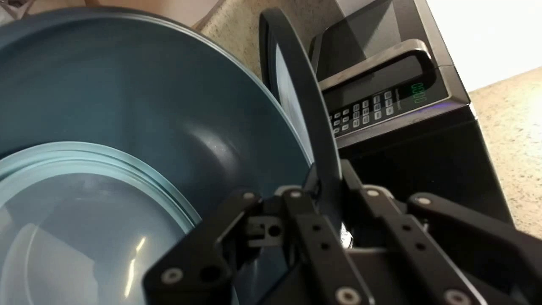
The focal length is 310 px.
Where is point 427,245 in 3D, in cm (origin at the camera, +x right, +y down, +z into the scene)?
(4.5, 2.7, 9.0)

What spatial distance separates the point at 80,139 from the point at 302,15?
72.1cm

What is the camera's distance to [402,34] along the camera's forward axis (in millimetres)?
555

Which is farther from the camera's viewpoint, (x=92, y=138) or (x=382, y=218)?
(x=92, y=138)

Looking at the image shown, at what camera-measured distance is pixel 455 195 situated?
19.23 inches

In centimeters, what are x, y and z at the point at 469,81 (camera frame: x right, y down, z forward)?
(53.2, -19.2, 84.0)

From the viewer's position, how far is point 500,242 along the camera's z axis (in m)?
0.099

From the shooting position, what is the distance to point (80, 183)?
0.713 feet

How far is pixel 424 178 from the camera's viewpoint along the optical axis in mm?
473

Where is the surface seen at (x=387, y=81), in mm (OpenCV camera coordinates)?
(172, -107, 467)

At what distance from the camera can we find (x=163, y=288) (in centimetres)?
8.0

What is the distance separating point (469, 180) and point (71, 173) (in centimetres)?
49.1

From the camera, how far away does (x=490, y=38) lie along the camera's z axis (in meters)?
0.763

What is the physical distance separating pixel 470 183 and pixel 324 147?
1.351 ft

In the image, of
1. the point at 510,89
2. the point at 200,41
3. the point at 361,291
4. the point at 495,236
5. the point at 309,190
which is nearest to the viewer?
the point at 361,291

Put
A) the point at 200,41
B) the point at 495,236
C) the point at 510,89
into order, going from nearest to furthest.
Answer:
the point at 495,236 < the point at 200,41 < the point at 510,89

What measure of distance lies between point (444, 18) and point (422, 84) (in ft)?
1.461

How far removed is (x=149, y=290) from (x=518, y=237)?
11.3cm

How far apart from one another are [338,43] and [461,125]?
0.399 m

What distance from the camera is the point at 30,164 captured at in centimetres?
19.0

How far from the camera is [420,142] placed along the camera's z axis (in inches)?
16.29

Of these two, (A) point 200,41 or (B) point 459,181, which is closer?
(A) point 200,41
